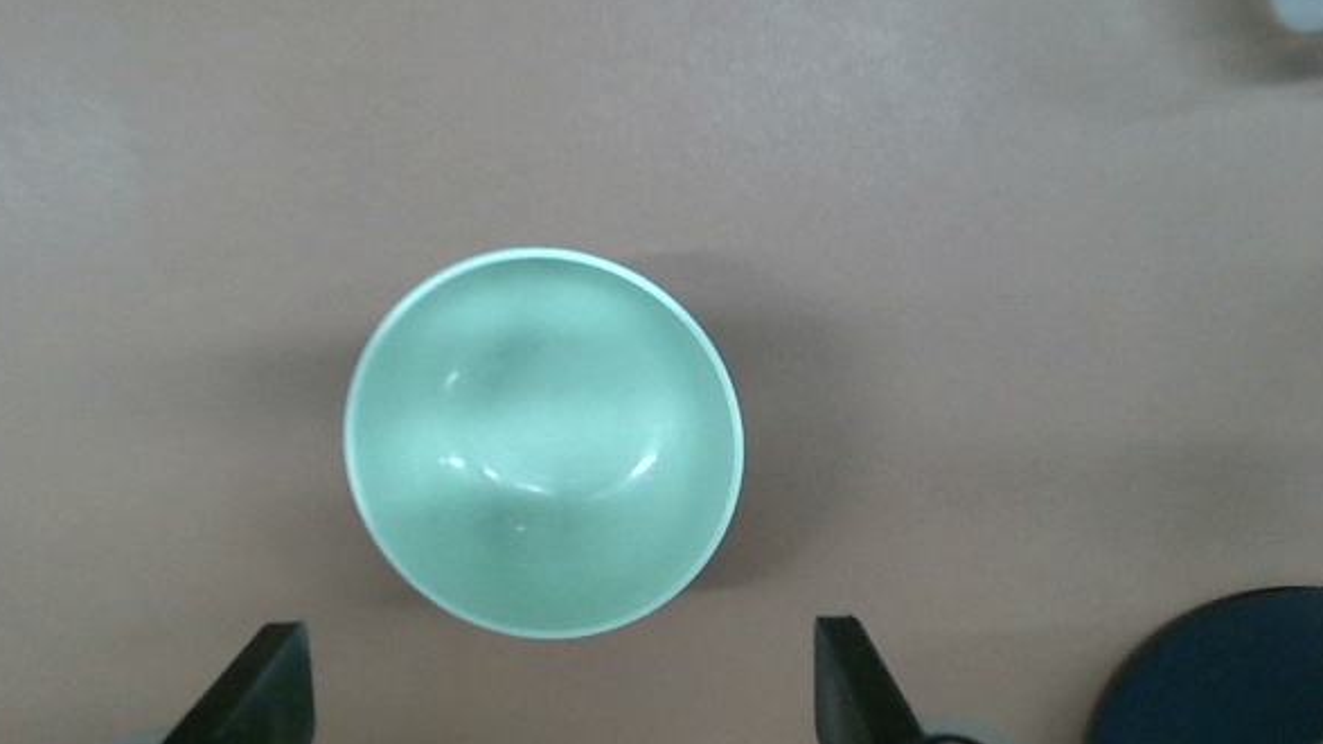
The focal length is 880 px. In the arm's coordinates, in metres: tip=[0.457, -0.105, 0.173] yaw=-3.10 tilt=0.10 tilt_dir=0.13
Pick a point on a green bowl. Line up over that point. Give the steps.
Green bowl: at (544, 429)
Spot straight below the gripper: (637, 412)
Offset right in the picture: about -0.036 m
Offset up in the picture: about -0.008 m
Picture right, in the arm's axes = (cos(yaw), sin(yaw)) = (cos(-3.10), sin(-3.10)) = (-0.999, -0.042)
Picture up, in the arm's axes = (-sin(yaw), cos(yaw)) = (0.042, -0.999)
Move = offset right * picture right + offset up * picture up = -0.036 * (-0.999, -0.042) + (-0.008) * (0.042, -0.999) = (0.036, 0.010) m
Target = tip + move = (0.457, -0.105) + (0.036, 0.010) = (0.493, -0.095) m
Distance to move = sqrt(0.036^2 + 0.010^2) = 0.037 m
Already lined up (within 0.02 m)? 0.037 >= 0.02, so no
